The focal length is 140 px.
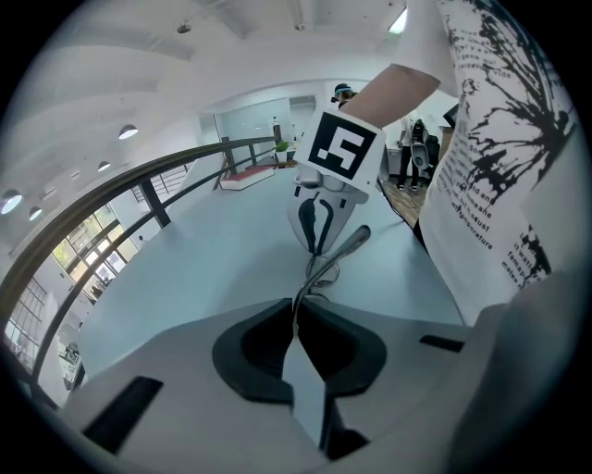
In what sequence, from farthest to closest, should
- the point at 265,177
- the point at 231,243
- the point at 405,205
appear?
1. the point at 405,205
2. the point at 265,177
3. the point at 231,243

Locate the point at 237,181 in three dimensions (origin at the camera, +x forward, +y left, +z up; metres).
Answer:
(0.624, 0.273, 0.241)

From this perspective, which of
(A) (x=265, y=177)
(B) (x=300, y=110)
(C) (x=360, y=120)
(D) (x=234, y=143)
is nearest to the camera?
(C) (x=360, y=120)

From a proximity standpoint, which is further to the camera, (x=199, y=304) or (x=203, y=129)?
(x=203, y=129)

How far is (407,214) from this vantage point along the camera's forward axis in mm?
1655

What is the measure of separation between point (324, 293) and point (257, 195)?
466 millimetres

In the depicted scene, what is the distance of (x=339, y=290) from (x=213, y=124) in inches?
227.47

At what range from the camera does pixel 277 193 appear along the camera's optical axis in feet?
1.736

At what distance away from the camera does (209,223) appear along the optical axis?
408 mm

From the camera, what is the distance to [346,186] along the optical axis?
16.1 centimetres

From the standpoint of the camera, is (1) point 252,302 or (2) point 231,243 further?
(2) point 231,243

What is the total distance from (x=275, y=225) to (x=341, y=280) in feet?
0.697

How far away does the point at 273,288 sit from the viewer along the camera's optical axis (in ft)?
0.685

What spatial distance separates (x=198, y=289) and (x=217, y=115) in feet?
19.298

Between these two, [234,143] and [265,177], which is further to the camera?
[234,143]

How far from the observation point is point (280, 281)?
218 mm

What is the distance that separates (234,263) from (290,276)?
0.119 metres

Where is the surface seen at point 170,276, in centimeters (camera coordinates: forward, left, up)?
(23.8, 27.0, -9.8)

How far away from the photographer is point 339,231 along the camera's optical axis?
0.680ft

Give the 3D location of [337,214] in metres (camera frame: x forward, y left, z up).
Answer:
(0.196, -0.063, 0.025)

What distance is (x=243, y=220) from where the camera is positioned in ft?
1.289

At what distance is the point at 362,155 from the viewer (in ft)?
0.385
